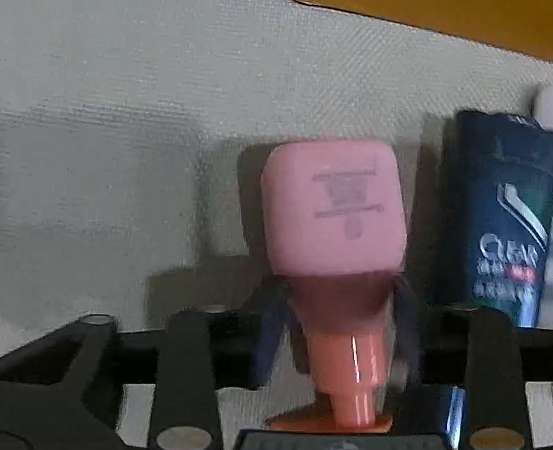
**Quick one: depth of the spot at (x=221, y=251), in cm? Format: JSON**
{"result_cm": 19.0}

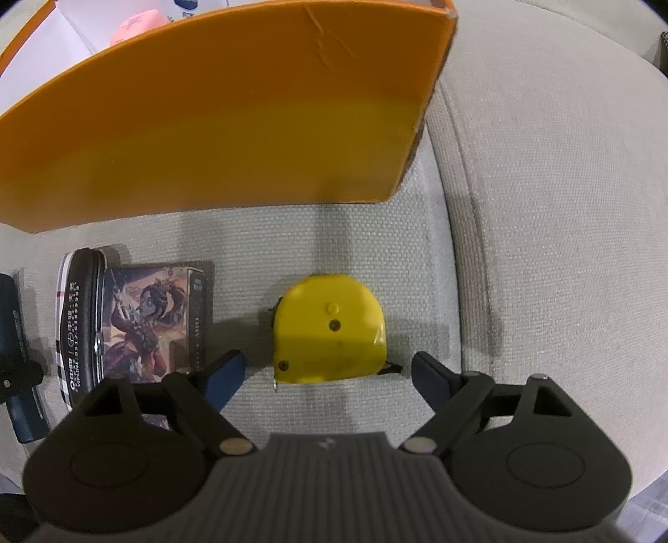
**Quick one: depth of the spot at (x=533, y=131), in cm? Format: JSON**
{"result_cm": 15.7}

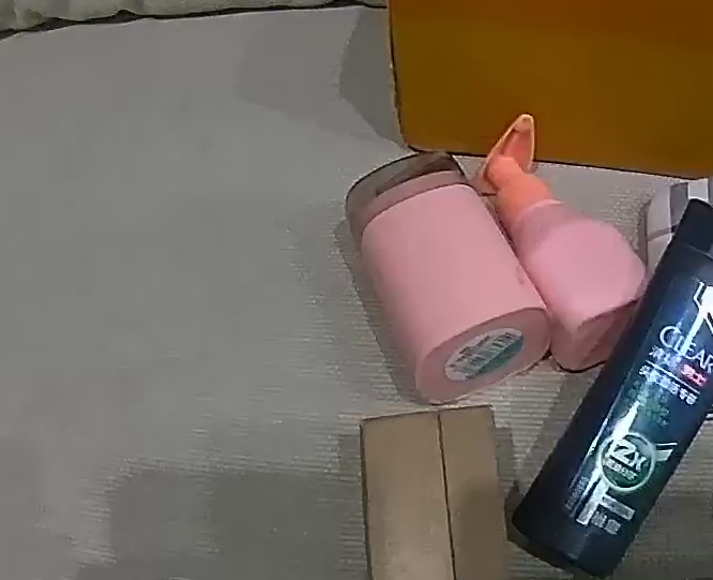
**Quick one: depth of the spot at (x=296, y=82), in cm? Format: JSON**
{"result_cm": 42.0}

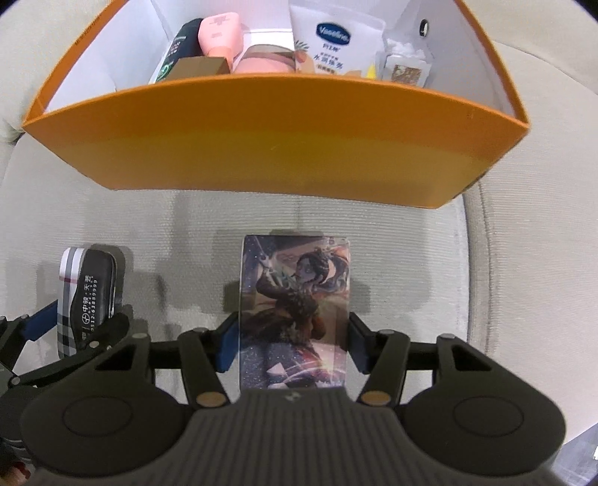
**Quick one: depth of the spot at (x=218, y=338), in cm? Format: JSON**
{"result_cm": 9.6}

